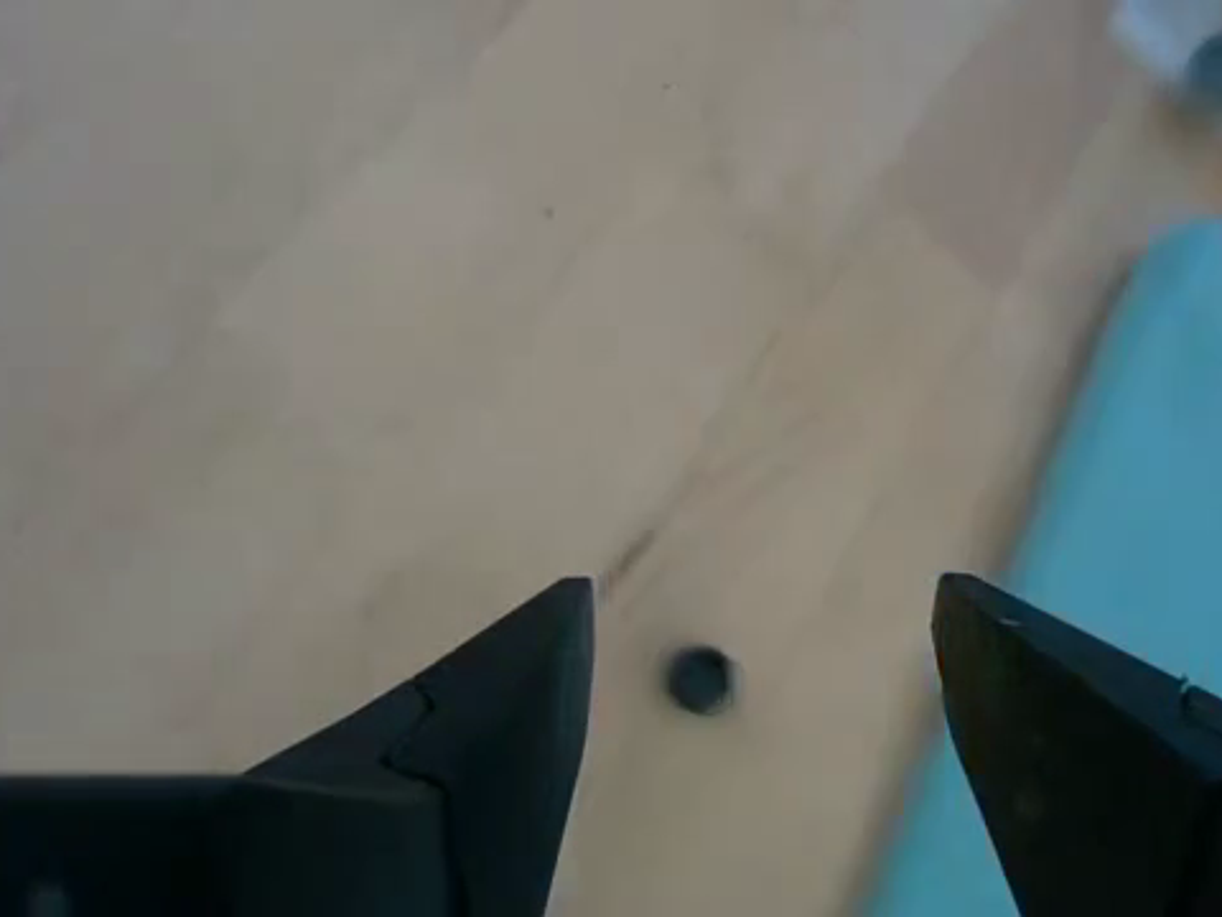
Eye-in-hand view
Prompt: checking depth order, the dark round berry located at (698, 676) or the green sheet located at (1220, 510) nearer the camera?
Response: The dark round berry.

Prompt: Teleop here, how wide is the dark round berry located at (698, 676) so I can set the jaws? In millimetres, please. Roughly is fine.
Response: 17 mm.

